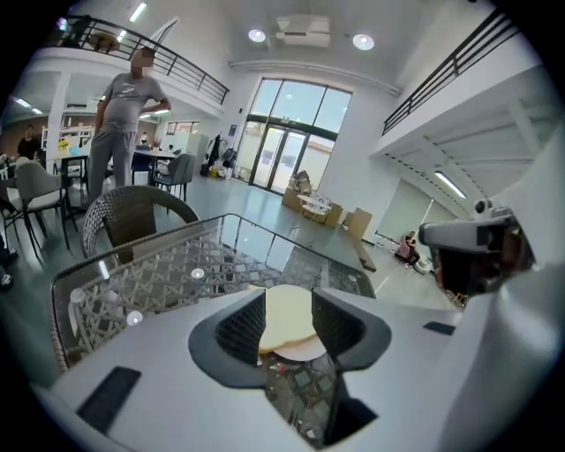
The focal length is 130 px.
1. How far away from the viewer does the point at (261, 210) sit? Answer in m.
Depth: 3.00 m.
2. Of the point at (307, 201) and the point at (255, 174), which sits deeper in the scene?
The point at (255, 174) lies farther out.
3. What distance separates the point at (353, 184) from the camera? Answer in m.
It's roughly 3.78 m from the lens.
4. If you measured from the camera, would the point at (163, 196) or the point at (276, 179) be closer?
The point at (163, 196), by the look of it.
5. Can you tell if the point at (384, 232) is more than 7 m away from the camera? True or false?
false
